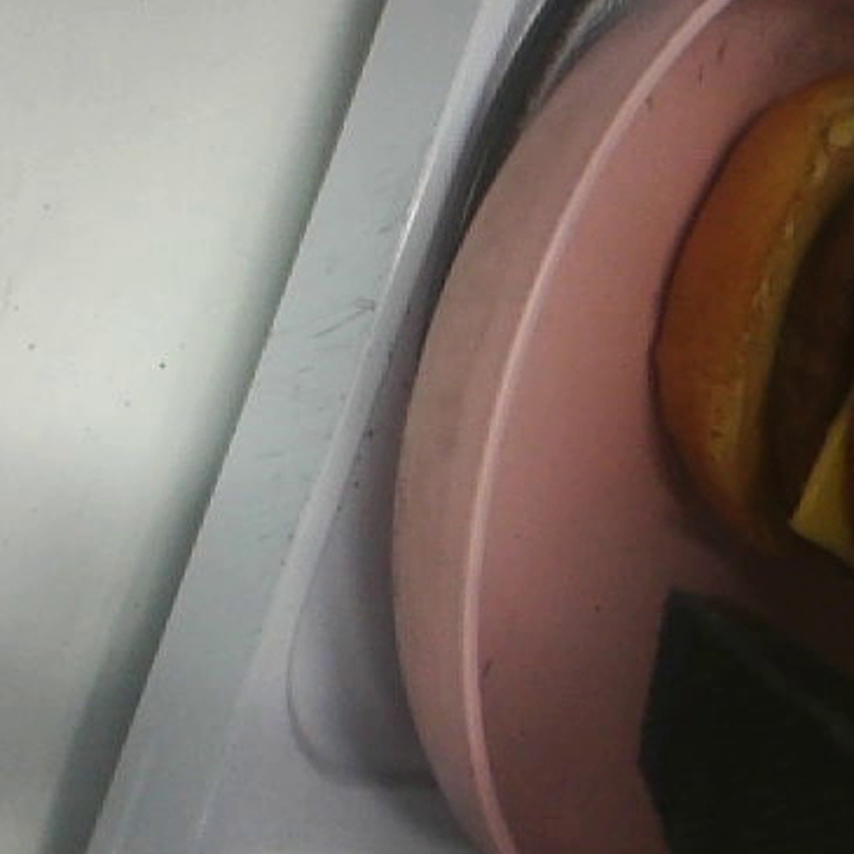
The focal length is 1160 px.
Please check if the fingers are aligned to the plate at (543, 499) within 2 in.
no
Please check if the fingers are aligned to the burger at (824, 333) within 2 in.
no
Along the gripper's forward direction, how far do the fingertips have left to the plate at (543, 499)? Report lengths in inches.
roughly 4.7 in
